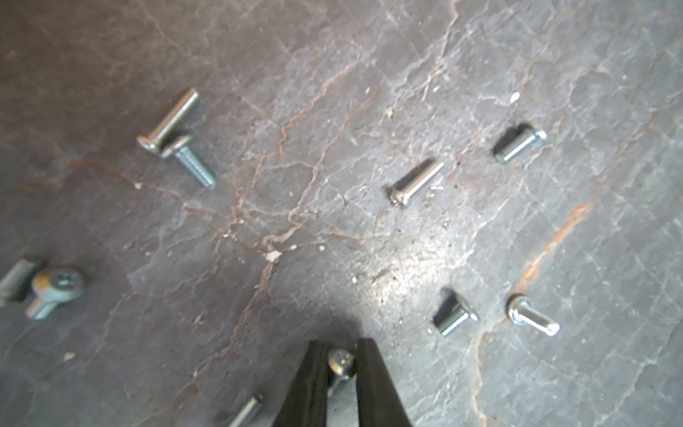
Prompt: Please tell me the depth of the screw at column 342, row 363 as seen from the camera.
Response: 93 millimetres

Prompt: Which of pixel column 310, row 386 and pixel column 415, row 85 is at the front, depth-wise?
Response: pixel column 310, row 386

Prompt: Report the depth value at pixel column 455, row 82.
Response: 96 millimetres

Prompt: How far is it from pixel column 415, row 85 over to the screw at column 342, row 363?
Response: 99 millimetres

